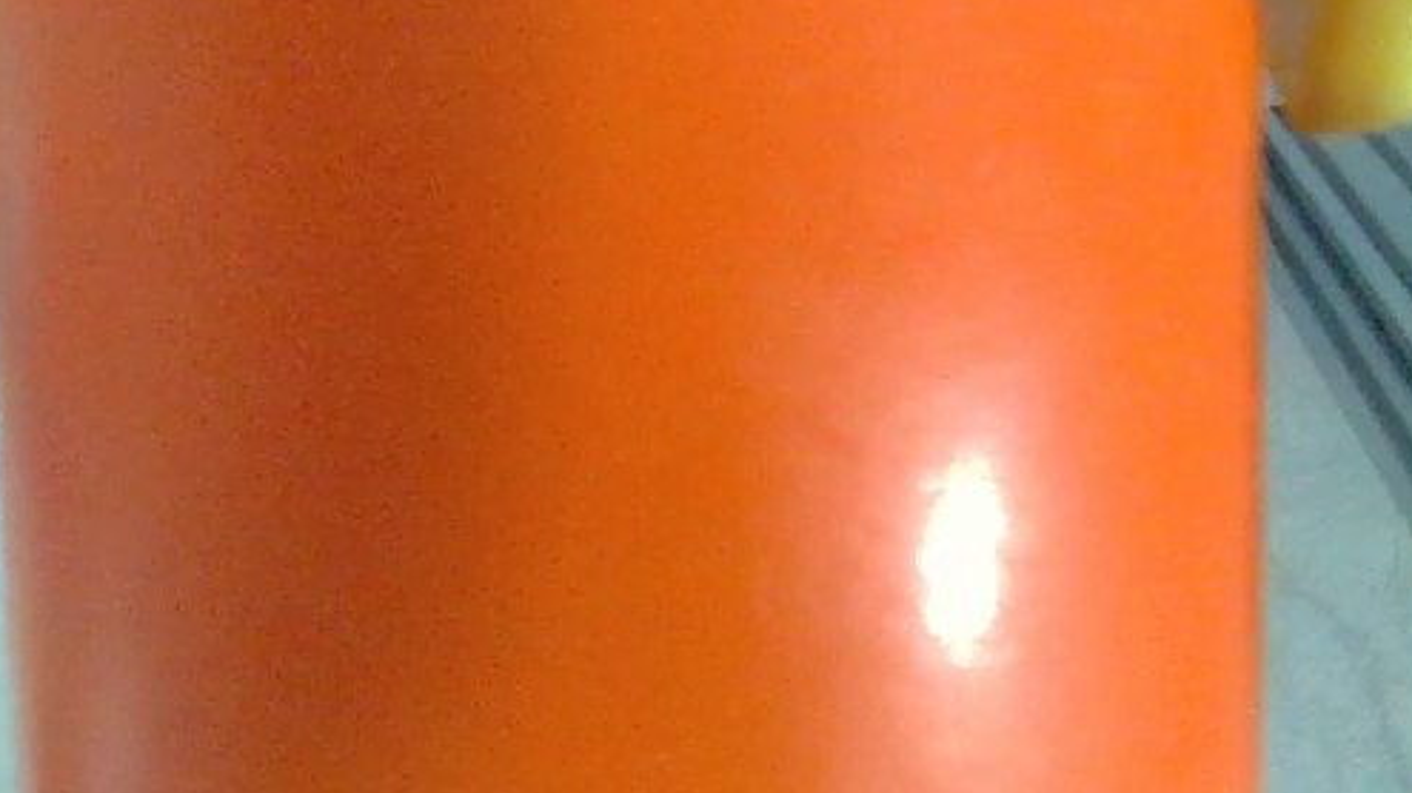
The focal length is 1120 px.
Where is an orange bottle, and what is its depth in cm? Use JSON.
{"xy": [623, 203], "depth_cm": 4.3}
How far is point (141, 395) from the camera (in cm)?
4.8
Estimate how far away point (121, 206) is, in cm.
4.7
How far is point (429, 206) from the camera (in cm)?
4.4
